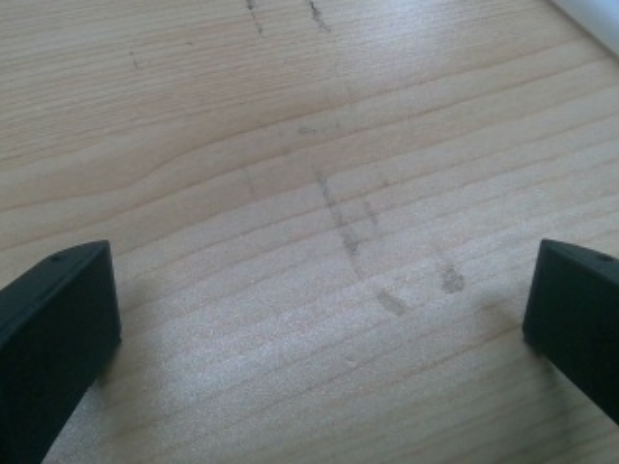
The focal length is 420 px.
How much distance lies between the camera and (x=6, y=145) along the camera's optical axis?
0.117 m

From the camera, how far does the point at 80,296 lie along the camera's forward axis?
0.231 feet

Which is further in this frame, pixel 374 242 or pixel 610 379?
pixel 374 242

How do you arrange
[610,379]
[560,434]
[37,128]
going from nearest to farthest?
[610,379] < [560,434] < [37,128]

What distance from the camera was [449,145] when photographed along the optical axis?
0.126 meters

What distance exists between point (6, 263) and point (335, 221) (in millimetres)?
87

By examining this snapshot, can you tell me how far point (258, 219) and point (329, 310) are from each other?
1.20 inches

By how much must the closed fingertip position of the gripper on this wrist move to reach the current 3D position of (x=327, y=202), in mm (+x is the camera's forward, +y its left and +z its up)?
(2, -4, 16)

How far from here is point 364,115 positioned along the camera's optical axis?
0.129 metres

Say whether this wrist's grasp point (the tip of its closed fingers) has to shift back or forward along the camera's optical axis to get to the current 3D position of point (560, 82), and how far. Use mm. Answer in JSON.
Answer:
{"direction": "forward", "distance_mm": 26}

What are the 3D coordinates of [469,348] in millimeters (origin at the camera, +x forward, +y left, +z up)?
(102, -37, -28)

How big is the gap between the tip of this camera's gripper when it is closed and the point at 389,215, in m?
0.024

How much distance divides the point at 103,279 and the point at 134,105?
6.9 centimetres

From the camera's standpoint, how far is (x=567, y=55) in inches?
5.71

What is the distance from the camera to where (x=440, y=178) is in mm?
121

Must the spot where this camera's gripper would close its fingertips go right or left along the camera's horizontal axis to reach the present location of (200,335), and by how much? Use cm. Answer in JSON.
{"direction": "left", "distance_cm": 2.7}

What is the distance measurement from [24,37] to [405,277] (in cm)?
14.7

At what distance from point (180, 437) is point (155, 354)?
0.063ft

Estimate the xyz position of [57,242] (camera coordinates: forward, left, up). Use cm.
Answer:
(10.6, 6.7, -0.3)

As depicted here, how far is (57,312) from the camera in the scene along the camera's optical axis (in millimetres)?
64

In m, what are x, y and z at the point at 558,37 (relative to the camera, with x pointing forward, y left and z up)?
(0.148, -0.084, 0.066)

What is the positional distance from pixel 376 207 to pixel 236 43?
74 millimetres

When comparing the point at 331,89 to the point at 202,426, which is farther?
the point at 331,89

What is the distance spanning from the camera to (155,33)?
13.9cm

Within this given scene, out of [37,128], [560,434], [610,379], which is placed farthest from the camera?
[37,128]

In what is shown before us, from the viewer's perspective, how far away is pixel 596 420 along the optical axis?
0.317 feet
